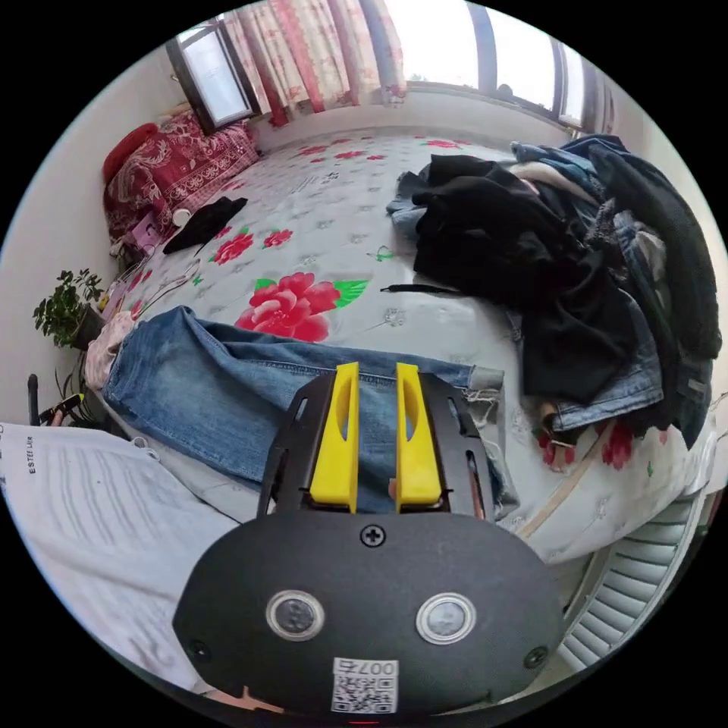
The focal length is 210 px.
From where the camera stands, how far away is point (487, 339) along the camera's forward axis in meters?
0.30

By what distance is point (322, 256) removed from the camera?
0.41 metres

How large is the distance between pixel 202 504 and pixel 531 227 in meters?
0.70

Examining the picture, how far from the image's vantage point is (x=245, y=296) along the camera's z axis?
0.41 metres

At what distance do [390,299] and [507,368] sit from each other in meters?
0.22

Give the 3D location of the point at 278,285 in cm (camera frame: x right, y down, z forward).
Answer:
(-17.8, -17.9, 39.9)

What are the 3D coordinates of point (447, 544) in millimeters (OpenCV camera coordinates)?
(21, 43, 41)

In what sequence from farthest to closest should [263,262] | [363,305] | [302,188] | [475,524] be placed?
[302,188], [263,262], [363,305], [475,524]

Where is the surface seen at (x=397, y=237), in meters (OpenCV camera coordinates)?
(0.072, -0.293, 0.409)

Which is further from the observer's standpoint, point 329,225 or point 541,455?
point 329,225

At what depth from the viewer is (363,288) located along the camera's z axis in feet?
1.19

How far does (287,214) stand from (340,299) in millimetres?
442

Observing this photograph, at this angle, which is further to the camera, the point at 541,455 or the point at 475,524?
the point at 541,455

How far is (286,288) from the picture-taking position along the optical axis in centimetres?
39.2

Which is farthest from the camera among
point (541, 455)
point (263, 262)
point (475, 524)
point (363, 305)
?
point (263, 262)

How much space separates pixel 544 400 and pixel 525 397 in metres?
0.03

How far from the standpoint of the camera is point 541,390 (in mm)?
230

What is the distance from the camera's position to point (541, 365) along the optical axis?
0.24m

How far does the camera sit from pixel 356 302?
0.35 meters

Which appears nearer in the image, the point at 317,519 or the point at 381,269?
the point at 317,519

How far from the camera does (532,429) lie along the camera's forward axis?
24.2 cm

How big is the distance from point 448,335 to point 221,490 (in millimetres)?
434

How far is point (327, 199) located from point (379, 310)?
49.7cm
